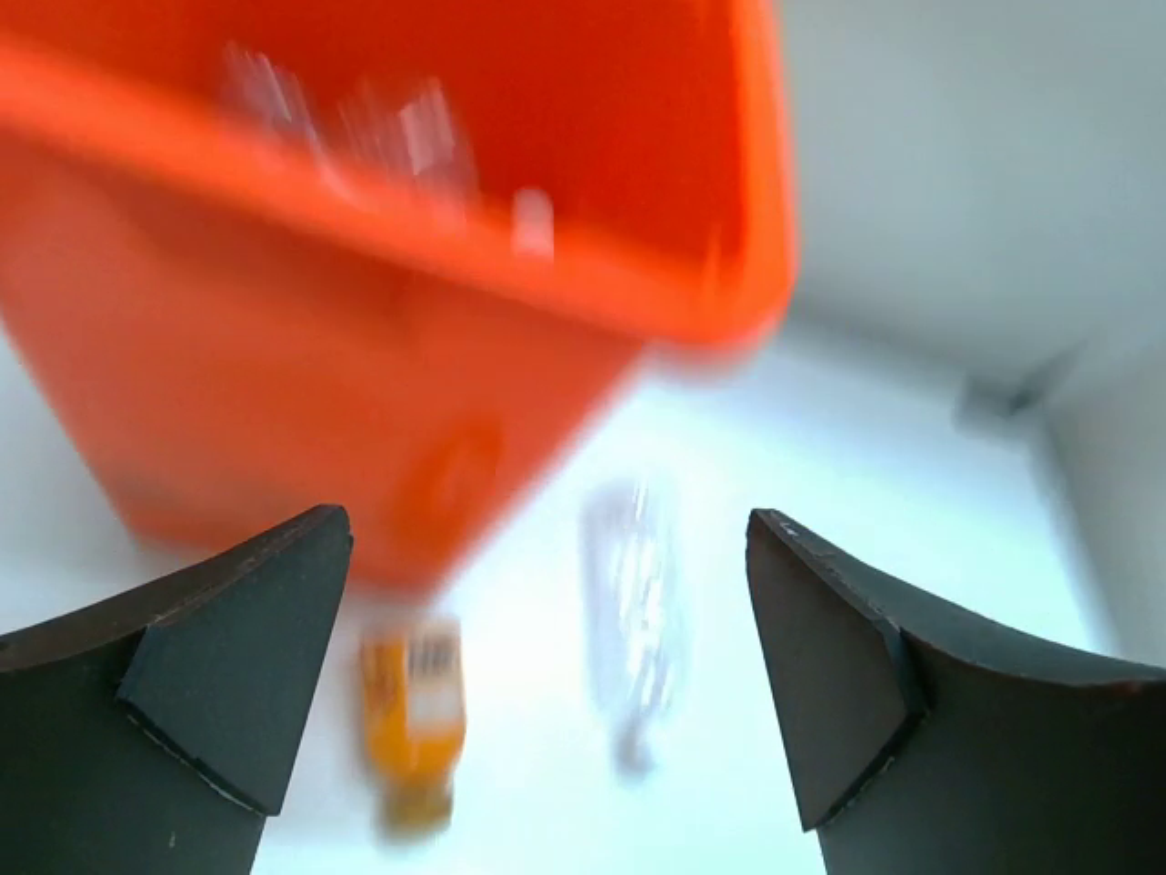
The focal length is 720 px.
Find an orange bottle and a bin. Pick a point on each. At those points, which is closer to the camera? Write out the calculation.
Orange bottle: pixel (414, 693), depth ≈ 42.3 cm
Bin: pixel (252, 345), depth ≈ 25.8 cm
Depths: 25.8 < 42.3
Answer: bin
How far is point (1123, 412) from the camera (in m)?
0.877
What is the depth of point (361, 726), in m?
0.467
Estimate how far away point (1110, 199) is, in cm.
67.8
